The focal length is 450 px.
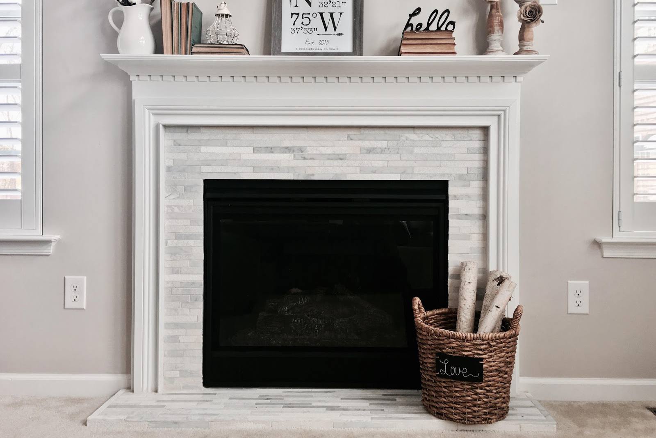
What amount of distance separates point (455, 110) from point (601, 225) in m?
0.72

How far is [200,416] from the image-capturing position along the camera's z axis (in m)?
1.50

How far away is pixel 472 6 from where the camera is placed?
5.59 ft

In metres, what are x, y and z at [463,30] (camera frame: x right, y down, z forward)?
(0.51, -0.71, 1.71)

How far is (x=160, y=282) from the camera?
5.53 feet

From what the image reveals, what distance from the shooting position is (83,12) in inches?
68.1

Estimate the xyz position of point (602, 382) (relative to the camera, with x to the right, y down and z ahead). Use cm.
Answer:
(105, 62, 173)

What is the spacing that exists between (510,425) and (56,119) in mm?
1950

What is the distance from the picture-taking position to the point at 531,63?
1.56 meters

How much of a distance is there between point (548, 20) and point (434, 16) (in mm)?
447

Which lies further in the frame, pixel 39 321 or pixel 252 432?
pixel 39 321

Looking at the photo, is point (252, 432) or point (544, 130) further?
point (544, 130)

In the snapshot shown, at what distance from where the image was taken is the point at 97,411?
153cm

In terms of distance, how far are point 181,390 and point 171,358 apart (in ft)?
0.40

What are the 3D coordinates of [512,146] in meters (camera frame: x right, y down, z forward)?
(0.67, -0.26, 1.65)

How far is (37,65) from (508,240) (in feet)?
6.18

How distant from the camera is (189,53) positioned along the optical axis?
163 cm

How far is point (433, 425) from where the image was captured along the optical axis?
1.47 meters

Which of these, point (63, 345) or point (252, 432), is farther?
point (63, 345)

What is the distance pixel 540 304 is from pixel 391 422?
74 centimetres

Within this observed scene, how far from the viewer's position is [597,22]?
170 centimetres
